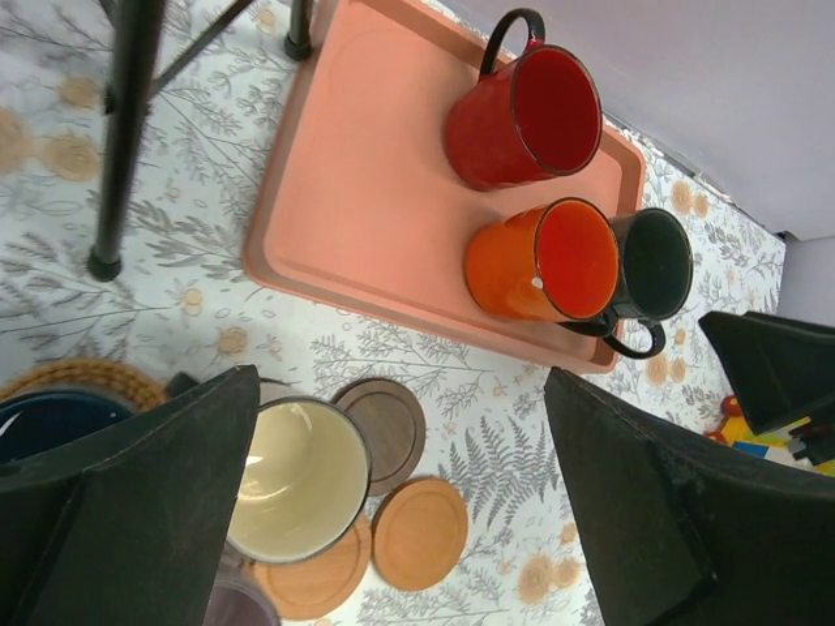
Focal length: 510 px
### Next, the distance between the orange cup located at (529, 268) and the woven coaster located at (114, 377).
10.6 inches

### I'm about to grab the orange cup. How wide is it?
3.1 inches

